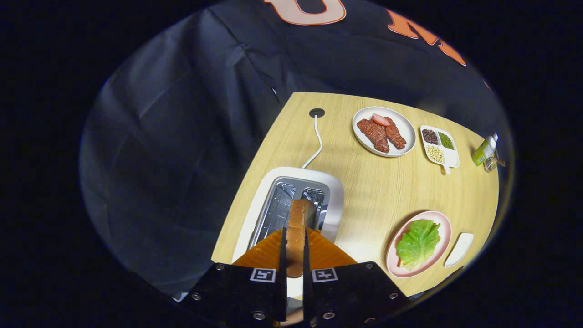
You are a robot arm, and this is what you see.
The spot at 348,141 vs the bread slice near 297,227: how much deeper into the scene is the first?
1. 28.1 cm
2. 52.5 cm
1.
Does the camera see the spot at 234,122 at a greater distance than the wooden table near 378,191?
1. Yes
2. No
1.
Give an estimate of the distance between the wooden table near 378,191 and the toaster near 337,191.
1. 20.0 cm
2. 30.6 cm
1.
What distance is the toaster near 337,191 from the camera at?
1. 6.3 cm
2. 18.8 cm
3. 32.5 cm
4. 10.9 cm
2.
